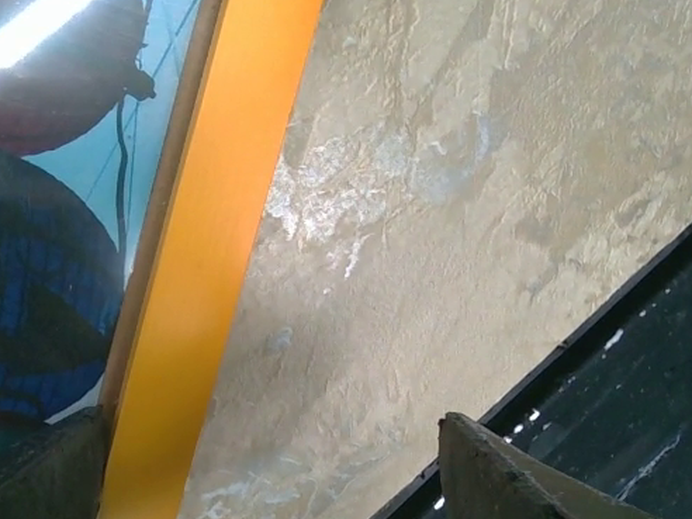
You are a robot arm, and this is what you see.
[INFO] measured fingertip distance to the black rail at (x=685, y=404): 19.3 cm.
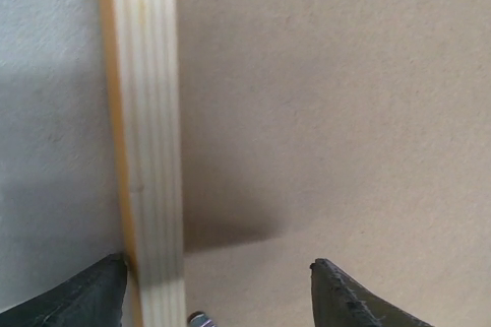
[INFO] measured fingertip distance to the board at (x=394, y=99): 9.4 cm.
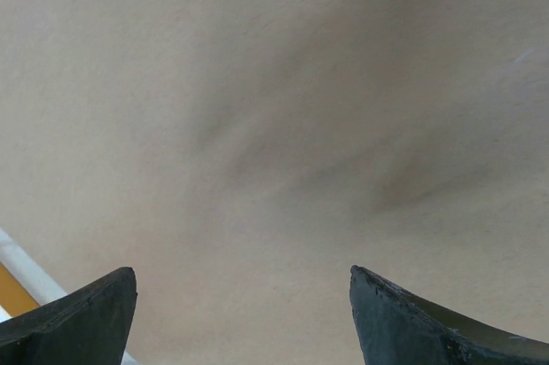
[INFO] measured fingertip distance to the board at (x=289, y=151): 5.6 cm.
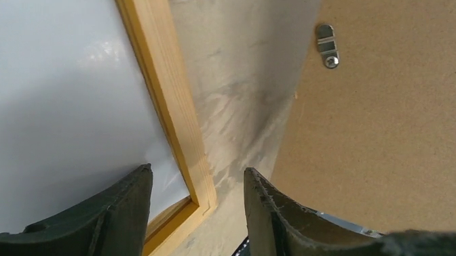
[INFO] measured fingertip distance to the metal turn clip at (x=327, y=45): 15.8 cm.
